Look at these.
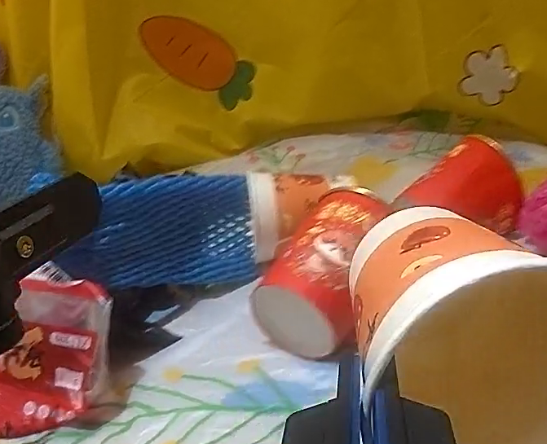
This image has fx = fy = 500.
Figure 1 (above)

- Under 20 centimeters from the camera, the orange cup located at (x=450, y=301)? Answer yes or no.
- yes
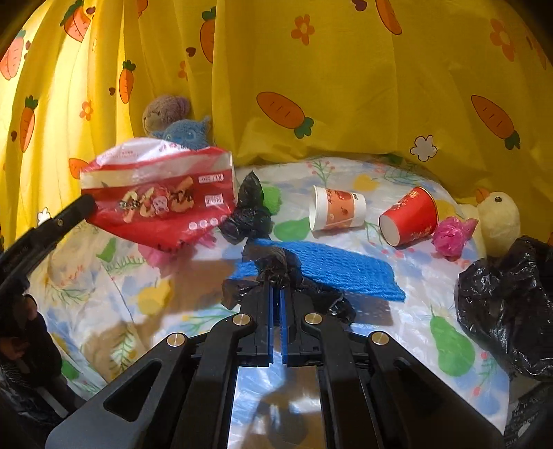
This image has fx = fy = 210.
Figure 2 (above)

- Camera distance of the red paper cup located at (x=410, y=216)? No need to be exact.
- 26 centimeters
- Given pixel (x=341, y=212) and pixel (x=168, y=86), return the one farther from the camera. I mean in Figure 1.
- pixel (x=168, y=86)
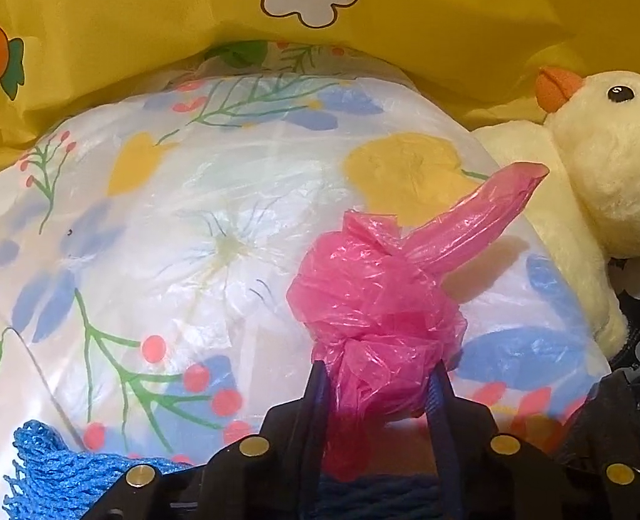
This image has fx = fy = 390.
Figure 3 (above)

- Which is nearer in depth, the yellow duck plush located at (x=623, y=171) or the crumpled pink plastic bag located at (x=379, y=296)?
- the crumpled pink plastic bag
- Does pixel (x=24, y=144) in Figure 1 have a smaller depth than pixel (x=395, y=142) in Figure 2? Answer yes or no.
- no
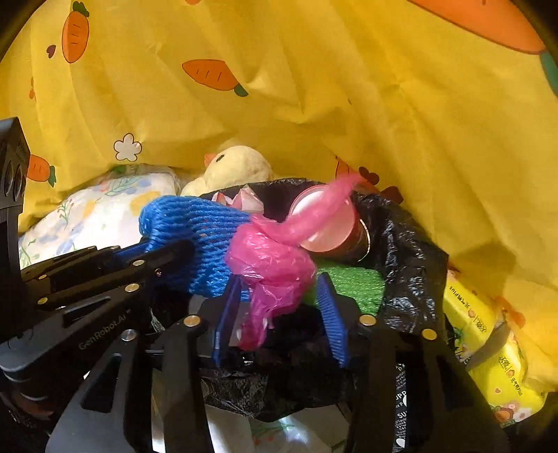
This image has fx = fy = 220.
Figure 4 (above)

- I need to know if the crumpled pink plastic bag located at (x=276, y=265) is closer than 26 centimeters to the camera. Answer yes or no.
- yes
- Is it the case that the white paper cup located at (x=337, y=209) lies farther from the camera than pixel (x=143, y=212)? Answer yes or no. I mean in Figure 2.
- yes
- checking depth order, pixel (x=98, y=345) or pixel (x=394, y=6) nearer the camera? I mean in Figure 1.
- pixel (x=98, y=345)
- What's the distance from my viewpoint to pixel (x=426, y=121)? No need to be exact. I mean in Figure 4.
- 15 centimeters
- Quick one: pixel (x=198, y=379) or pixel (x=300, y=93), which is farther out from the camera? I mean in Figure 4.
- pixel (x=300, y=93)
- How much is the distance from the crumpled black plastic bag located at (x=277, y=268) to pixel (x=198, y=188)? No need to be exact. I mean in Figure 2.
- 11 centimeters
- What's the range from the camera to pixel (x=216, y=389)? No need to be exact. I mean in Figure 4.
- 10 centimeters
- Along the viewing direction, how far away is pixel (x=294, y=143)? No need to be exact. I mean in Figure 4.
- 43 centimeters
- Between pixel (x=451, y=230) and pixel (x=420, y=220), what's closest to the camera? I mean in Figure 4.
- pixel (x=451, y=230)
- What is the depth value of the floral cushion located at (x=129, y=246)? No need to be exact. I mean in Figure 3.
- 19 centimeters
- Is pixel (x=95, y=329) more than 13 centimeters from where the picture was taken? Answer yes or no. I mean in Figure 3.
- yes
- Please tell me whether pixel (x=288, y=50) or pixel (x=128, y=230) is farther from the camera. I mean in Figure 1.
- pixel (x=288, y=50)
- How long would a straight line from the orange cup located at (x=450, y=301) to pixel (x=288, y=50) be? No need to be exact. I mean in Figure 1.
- 49 centimeters
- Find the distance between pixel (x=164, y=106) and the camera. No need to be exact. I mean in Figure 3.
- 27 centimeters
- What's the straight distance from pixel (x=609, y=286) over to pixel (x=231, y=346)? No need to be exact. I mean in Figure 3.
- 27 centimeters
